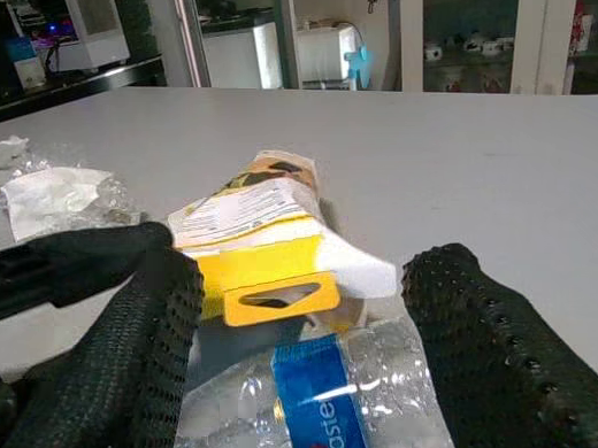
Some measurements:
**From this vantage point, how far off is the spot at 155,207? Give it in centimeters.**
40.2 centimeters

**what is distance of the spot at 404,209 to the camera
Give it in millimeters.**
334 millimeters

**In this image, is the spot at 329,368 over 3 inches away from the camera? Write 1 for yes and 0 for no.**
1

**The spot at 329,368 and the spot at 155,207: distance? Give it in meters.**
0.291 meters

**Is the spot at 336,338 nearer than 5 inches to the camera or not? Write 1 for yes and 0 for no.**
0

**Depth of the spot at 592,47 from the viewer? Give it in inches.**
42.1 inches

